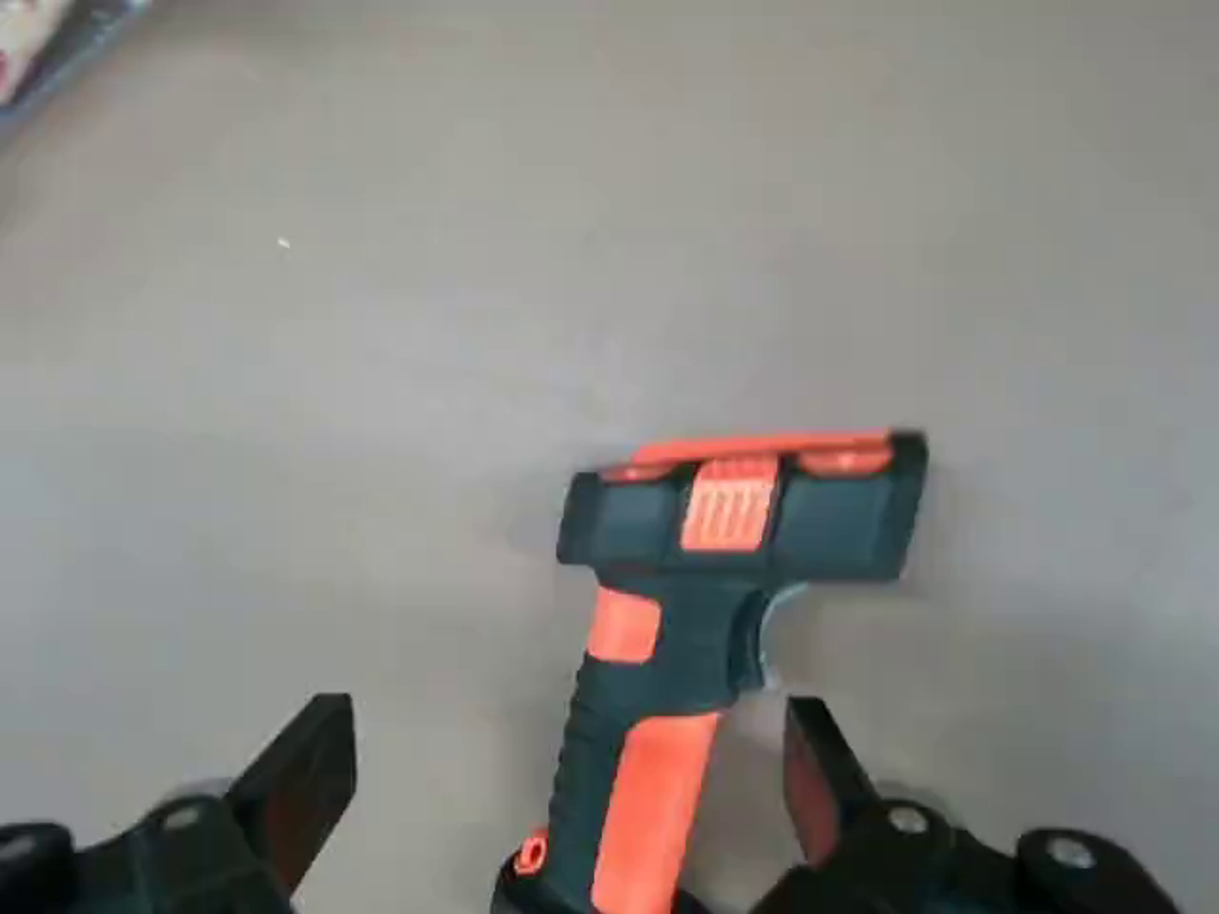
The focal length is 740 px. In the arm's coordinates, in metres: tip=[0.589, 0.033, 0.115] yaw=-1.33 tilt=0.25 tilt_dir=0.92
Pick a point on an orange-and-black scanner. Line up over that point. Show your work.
Orange-and-black scanner: at (699, 532)
Going straight down, the gripper lands at: (618, 658)
Error right in the picture ≈ 0.023 m
Error up in the picture ≈ 0.036 m
Picture right, in the arm's axes = (cos(yaw), sin(yaw)) = (cos(-1.33), sin(-1.33)) = (0.238, -0.971)
Picture up, in the arm's axes = (-sin(yaw), cos(yaw)) = (0.971, 0.238)
Move = error right × picture right + error up × picture up = 0.023 × (0.238, -0.971) + 0.036 × (0.971, 0.238) = (0.040, -0.014) m
New position = tip + move = (0.589, 0.033) + (0.040, -0.014) = (0.629, 0.019) m
Length of the move = √(0.040² + (-0.014)²) = 0.042 m
Lined up already (within 0.02 m)? 0.042 ≥ 0.02, so no
